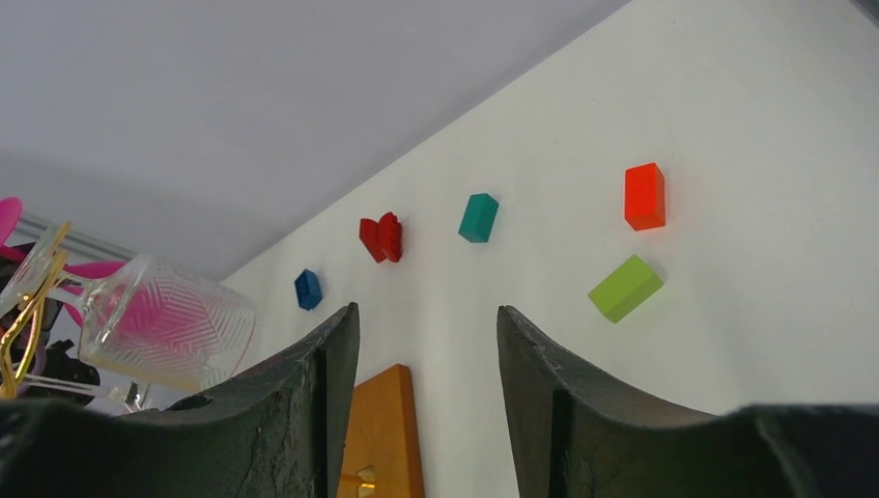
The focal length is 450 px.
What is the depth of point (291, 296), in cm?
75.8
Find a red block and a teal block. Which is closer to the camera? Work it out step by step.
Red block: pixel (645, 181), depth ≈ 37.3 cm
Teal block: pixel (480, 212), depth ≈ 49.5 cm
Compare the depths: 37.3 < 49.5
Answer: red block
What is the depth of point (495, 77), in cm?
61.0
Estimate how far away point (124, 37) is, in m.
0.559
